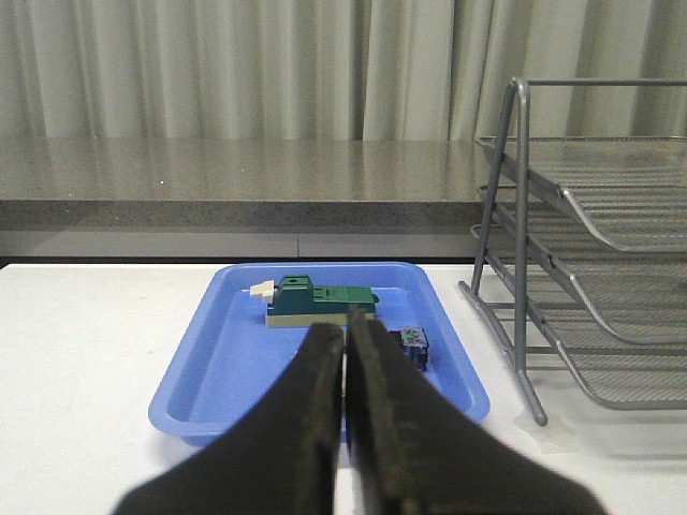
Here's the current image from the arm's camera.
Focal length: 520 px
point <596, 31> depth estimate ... 1.29m
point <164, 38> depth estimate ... 1.24m
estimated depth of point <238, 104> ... 1.28m
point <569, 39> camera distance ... 1.24m
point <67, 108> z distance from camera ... 1.32m
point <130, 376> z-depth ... 0.49m
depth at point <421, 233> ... 0.76m
